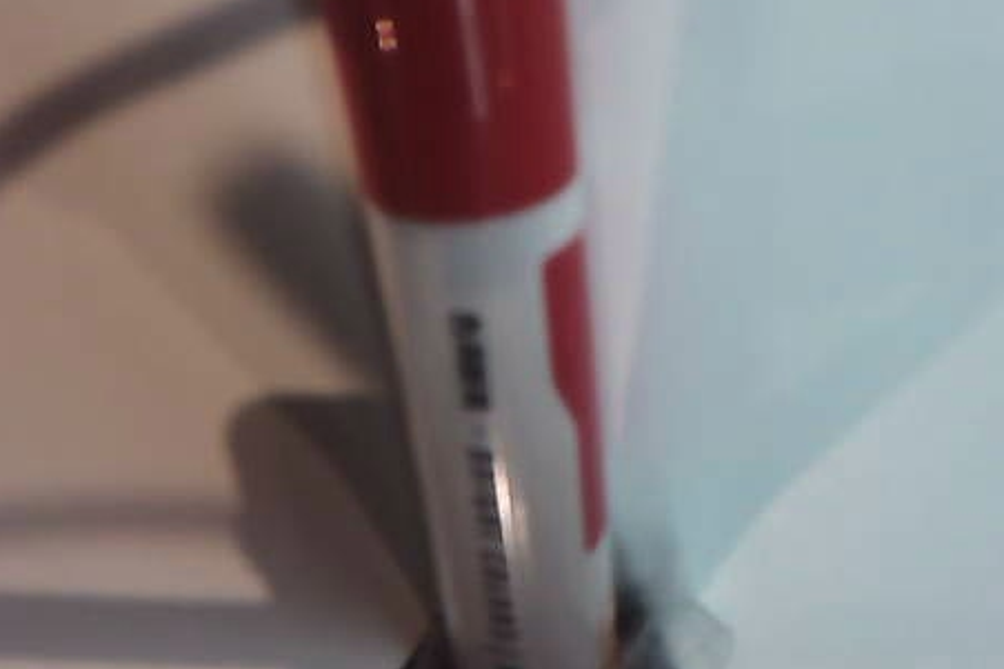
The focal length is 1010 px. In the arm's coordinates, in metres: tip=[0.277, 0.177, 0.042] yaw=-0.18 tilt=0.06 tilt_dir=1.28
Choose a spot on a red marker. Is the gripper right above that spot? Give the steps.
Red marker: at (443, 30)
Where the gripper would land: (549, 619)
Error right in the image: about -0.005 m
Error up in the image: about 0.057 m
Image right, in the arm's axes = (cos(yaw), sin(yaw)) = (cos(-0.18), sin(-0.18)) = (0.984, -0.179)
Image up, in the arm's axes = (-sin(yaw), cos(yaw)) = (0.179, 0.984)
Move = error right * image right + error up * image up = -0.005 * (0.984, -0.179) + 0.057 * (0.179, 0.984) = (0.005, 0.057) m
Target = tip + move = (0.277, 0.177) + (0.005, 0.057) = (0.282, 0.234) m
Length of the move = sqrt(0.005^2 + 0.057^2) = 0.057 m
Lined up (within 0.02 m)? 0.057 >= 0.02, so no
